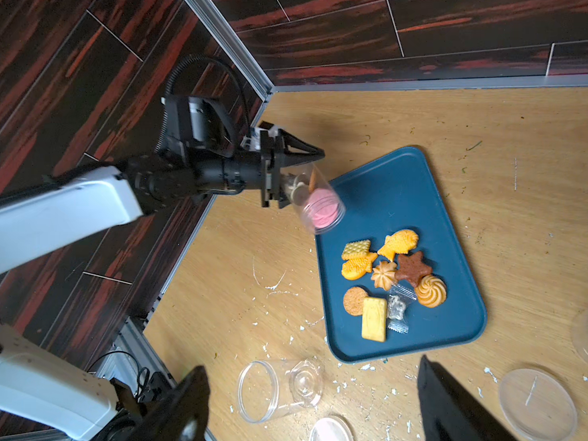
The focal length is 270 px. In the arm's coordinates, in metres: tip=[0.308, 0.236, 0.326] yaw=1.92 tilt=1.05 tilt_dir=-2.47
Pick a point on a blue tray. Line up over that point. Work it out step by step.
Blue tray: pixel (389, 192)
Going straight down, the gripper lands at: (433, 384)
Offset right in the image ~ -0.015 m
Offset up in the image ~ 0.272 m
Image right, in the arm's axes = (cos(yaw), sin(yaw)) = (cos(1.92), sin(1.92)) = (-0.342, 0.940)
Image up, in the arm's axes = (-sin(yaw), cos(yaw)) = (-0.940, -0.342)
Move = offset right * image right + offset up * image up = -0.015 * (-0.342, 0.940) + 0.272 * (-0.940, -0.342) = (-0.251, -0.107) m
New position = tip + move = (0.308, 0.236) + (-0.251, -0.107) = (0.057, 0.129) m
Length of the move = sqrt((-0.251)**2 + (-0.107)**2) = 0.273 m
Lined up to begin with (within 0.02 m)? 0.273 >= 0.02, so no
